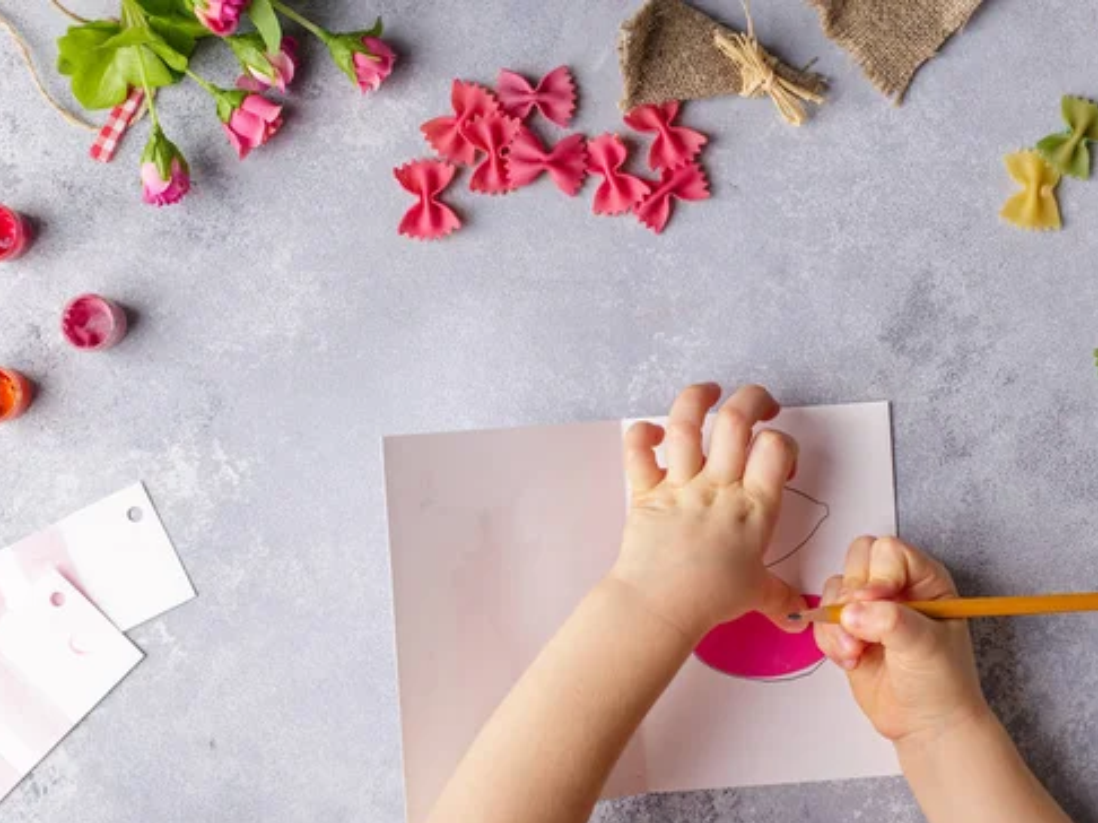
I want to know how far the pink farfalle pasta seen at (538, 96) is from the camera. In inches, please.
33.1 inches.
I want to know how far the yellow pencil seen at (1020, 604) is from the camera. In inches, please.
30.9 inches.
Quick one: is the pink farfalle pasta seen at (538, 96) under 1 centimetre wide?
Nope.
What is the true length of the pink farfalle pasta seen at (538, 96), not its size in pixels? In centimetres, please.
3.5 centimetres.
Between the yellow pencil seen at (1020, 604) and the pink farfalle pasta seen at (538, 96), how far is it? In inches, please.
12.3 inches.
